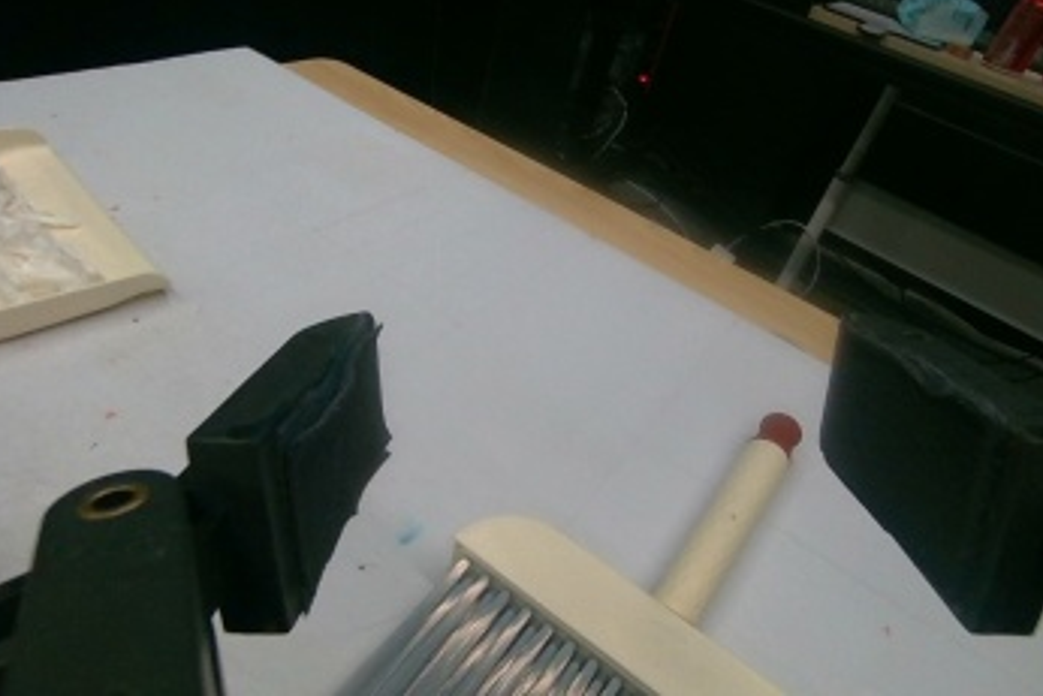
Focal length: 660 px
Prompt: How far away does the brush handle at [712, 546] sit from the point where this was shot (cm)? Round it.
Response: Roughly 27 cm from the viewpoint.

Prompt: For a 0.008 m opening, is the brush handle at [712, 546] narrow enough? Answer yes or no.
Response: No.

